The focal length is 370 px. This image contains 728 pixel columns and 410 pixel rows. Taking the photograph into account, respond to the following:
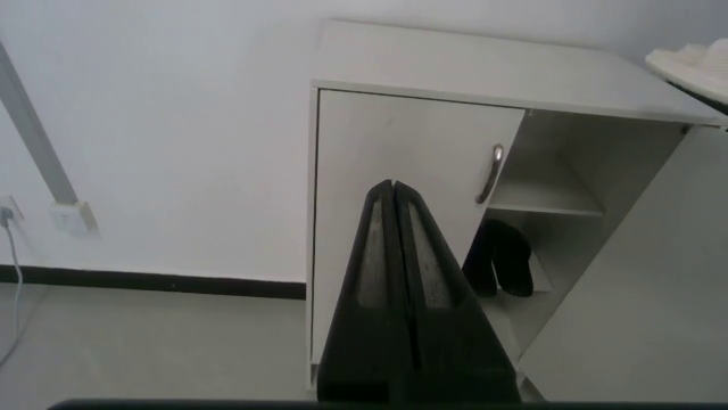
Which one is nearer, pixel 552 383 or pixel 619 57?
pixel 619 57

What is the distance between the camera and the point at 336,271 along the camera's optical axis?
1.811 feet

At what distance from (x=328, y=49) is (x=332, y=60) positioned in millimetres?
45

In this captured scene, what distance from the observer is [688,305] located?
1.589 feet

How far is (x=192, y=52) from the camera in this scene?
60.1cm

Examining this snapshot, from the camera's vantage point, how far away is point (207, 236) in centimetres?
85.7

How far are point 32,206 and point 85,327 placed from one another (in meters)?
0.308

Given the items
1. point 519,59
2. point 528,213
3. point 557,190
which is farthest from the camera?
point 528,213

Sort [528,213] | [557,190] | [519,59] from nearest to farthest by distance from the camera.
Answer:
[519,59] → [557,190] → [528,213]

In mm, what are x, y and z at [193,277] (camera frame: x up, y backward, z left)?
(-170, -935, 423)

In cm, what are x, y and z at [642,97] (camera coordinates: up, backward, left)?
(13.7, -44.4, -34.1)

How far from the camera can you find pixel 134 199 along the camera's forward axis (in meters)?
0.786

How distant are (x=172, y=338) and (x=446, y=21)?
901mm

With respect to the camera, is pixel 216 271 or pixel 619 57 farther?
pixel 216 271

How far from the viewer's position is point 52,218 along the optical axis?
2.578ft

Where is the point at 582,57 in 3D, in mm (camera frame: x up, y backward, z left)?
(233, -560, -339)

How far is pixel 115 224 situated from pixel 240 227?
0.280 metres

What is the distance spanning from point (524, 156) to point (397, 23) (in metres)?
0.339

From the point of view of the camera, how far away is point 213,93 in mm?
644

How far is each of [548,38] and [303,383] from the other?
84.8cm

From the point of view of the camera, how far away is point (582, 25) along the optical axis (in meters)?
0.588

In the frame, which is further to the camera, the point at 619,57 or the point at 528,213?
the point at 528,213

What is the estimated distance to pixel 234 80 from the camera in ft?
2.065
